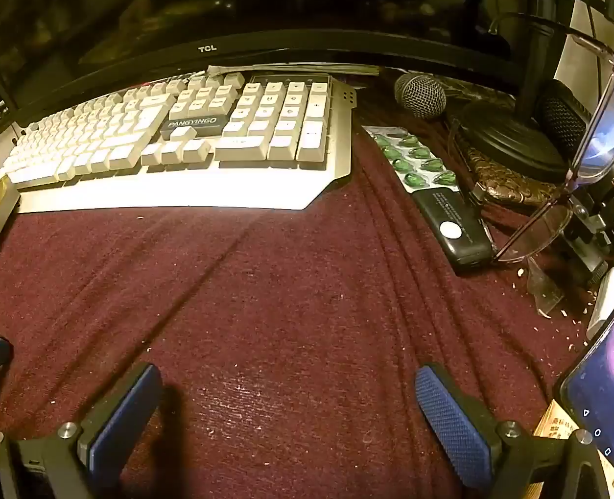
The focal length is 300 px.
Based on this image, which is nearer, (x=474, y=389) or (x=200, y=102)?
(x=474, y=389)

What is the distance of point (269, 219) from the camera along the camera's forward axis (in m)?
0.175

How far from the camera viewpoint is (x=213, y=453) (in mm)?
91

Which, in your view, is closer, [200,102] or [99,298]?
[99,298]

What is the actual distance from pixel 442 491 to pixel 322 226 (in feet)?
0.471

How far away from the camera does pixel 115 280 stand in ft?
0.485

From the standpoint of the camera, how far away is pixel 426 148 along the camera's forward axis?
218 mm

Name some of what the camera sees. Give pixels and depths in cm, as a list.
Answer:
- microphone (421, 94): 24.3 cm
- green blister pack (413, 162): 21.2 cm

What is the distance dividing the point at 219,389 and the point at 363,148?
0.180 m

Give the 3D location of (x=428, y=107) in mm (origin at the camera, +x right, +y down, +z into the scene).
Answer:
(115, -135, 247)

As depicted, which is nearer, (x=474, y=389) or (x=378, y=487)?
(x=378, y=487)

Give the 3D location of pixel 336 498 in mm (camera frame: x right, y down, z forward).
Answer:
(12, 87, 79)

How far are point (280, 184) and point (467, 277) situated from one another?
12.4 centimetres

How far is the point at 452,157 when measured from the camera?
0.689 feet

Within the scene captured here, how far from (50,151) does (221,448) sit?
0.339m

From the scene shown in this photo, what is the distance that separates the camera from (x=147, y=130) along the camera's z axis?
0.218m

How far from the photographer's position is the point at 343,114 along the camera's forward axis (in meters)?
0.227

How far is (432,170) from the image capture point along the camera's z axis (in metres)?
0.204
